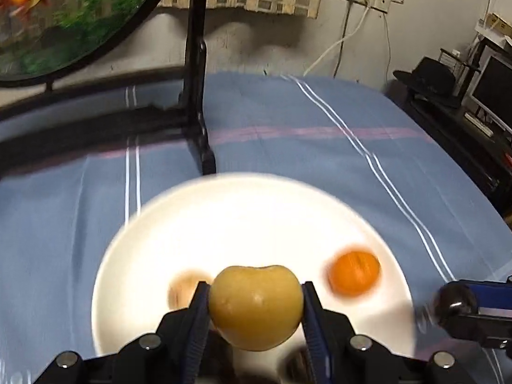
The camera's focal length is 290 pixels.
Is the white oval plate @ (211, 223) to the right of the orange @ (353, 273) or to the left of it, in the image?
left
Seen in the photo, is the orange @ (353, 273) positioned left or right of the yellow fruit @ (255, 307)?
right
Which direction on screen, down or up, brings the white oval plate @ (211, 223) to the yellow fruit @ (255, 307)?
down
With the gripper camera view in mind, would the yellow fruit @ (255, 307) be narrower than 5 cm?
yep
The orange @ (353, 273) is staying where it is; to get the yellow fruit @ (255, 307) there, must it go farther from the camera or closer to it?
farther
